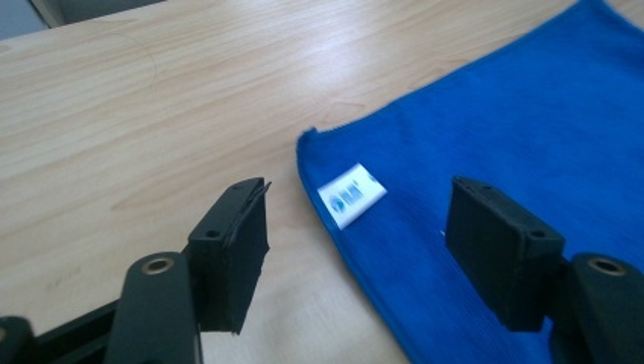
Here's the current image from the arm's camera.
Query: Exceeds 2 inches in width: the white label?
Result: No.
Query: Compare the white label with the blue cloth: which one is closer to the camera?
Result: white label
